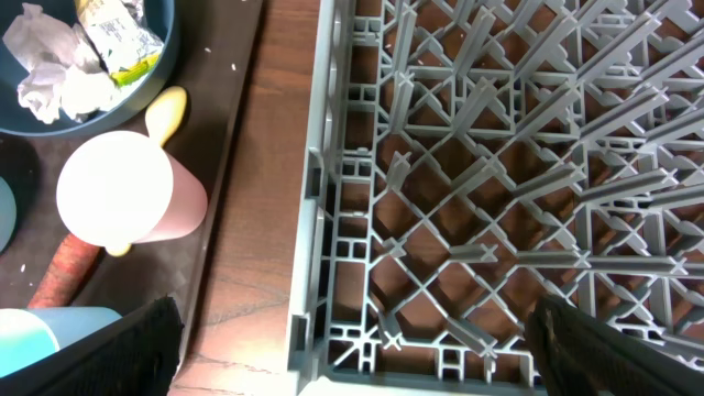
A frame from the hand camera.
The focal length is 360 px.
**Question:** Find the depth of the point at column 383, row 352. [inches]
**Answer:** 11.0 in

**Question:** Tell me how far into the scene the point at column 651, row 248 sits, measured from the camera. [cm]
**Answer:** 27.8 cm

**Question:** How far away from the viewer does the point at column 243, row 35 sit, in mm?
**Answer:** 337 mm

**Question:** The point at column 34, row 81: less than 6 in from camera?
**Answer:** no

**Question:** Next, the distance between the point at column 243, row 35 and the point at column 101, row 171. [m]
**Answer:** 0.182 m

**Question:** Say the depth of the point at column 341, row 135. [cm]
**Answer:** 29.1 cm

